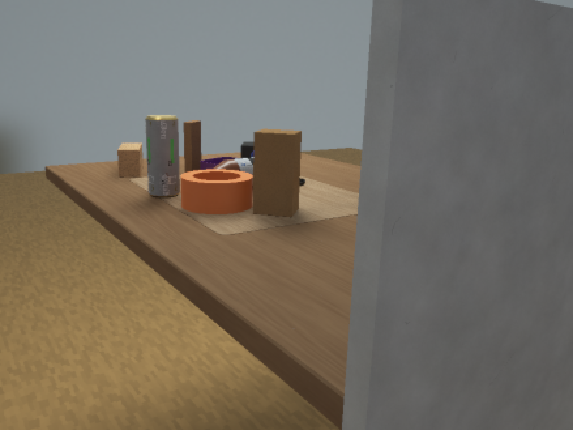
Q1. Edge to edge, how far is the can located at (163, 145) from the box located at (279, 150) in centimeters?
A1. 15 centimetres

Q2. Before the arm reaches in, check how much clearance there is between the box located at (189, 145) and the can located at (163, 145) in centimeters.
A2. 18 centimetres

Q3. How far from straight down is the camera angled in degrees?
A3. 75 degrees

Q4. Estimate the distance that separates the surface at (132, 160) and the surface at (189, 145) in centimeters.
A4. 12 centimetres

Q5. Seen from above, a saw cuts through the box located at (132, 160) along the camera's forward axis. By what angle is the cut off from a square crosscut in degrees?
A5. 77 degrees

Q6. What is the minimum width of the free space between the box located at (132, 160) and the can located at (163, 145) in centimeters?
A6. 15 centimetres

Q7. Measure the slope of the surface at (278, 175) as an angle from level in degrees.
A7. 90 degrees

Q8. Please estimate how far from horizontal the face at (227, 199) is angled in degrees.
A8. 90 degrees

